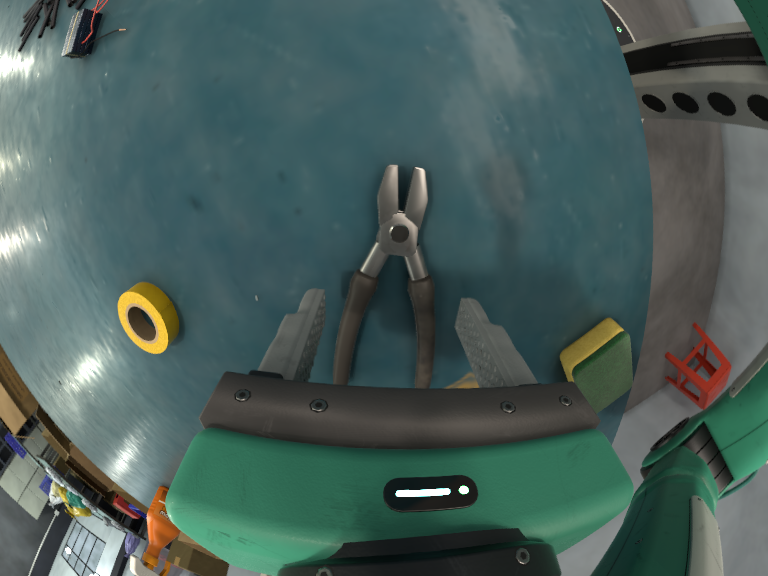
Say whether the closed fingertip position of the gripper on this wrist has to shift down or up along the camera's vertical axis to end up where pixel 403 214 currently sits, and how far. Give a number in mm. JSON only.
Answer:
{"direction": "up", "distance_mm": 54}

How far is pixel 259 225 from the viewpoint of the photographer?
177 millimetres

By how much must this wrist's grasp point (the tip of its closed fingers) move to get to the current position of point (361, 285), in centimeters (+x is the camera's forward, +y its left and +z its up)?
(1.6, 1.9, 1.3)

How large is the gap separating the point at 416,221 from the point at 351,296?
0.06 metres

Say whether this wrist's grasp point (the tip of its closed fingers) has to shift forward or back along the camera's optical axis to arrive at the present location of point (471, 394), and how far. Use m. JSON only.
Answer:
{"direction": "back", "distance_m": 0.089}

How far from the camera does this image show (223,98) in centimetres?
13.9

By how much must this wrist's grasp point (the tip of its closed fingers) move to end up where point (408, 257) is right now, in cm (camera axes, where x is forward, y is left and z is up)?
(1.2, -1.0, 3.0)

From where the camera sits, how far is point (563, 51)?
0.12 metres

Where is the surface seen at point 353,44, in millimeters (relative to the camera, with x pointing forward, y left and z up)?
(130, 18, 144)

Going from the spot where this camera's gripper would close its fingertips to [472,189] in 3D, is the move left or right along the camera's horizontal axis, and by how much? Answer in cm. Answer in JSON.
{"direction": "right", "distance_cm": 5.1}

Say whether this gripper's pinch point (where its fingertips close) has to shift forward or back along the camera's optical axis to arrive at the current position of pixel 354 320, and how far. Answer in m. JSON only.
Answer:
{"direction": "forward", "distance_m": 0.028}

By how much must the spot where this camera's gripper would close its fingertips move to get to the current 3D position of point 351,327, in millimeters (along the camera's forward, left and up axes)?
(31, 27, -15)

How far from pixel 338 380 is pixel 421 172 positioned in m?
0.16

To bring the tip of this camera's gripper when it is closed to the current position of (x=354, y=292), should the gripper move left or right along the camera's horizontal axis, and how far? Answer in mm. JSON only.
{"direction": "left", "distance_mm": 24}

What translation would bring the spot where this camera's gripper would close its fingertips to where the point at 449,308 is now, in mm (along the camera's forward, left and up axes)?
(42, -42, -3)

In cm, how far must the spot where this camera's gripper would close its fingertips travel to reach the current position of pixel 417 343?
5.6

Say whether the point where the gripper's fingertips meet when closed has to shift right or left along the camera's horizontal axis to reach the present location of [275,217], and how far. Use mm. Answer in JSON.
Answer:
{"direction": "left", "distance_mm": 75}

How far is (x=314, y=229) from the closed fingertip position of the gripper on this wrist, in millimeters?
71

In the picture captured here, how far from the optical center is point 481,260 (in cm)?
19.1
